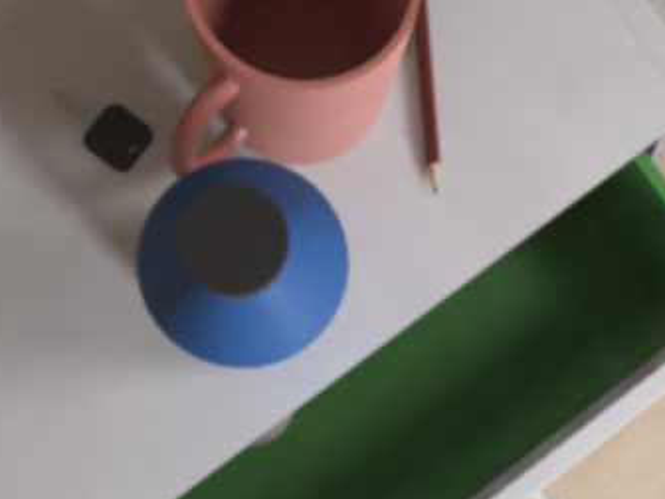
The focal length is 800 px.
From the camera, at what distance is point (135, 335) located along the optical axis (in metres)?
0.368

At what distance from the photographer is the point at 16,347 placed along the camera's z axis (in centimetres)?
36.4

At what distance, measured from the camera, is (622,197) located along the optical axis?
18.50 inches

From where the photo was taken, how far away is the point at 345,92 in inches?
11.41

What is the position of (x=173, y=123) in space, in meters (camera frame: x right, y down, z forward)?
(-0.075, -0.059, 0.383)

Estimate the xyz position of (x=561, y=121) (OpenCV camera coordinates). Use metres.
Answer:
(0.112, -0.062, 0.394)

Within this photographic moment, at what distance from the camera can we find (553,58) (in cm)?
39.8

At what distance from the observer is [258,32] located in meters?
0.387

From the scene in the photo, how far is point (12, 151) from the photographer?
0.377m

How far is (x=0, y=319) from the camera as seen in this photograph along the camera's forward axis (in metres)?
0.366

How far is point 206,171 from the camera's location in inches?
10.25
